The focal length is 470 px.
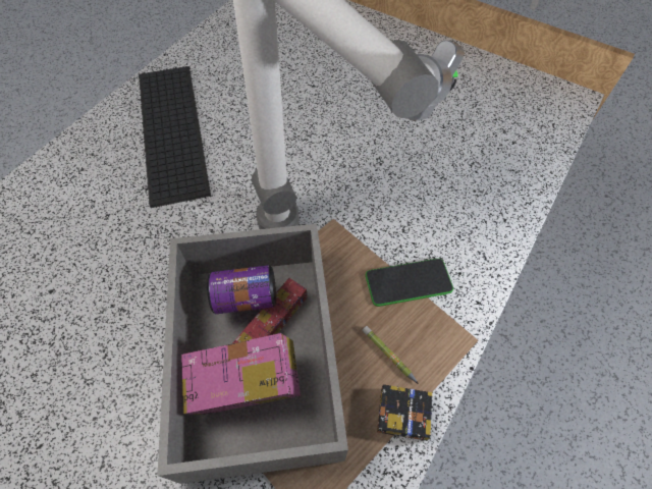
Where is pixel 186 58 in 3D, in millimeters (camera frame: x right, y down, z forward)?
(-376, -502, 1277)

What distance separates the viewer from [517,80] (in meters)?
1.24

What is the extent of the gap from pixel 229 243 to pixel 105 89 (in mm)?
2161

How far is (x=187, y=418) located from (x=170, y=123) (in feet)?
2.26

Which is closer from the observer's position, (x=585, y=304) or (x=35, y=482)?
(x=35, y=482)

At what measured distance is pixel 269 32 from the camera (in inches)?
23.86

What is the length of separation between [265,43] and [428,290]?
1.745 feet

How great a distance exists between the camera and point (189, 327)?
85.9 cm

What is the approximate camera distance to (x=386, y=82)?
59.1 centimetres

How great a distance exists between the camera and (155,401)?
0.81 metres

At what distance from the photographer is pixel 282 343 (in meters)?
0.72

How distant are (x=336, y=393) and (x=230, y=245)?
0.33m

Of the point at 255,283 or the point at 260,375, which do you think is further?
the point at 255,283

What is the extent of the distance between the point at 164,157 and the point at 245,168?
18.3 centimetres

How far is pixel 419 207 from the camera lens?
3.352 ft

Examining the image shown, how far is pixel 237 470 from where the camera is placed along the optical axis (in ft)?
2.26

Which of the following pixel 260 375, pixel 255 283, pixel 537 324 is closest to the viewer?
pixel 260 375

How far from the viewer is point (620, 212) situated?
2.15 meters

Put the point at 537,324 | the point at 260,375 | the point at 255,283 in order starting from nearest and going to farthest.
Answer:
the point at 260,375, the point at 255,283, the point at 537,324

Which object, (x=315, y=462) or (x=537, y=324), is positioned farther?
(x=537, y=324)

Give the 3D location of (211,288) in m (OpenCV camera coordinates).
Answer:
(-0.192, 0.074, 0.792)

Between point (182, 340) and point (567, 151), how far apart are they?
0.95 metres

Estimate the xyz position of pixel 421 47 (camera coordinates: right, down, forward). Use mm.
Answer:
(263, -545, 1306)
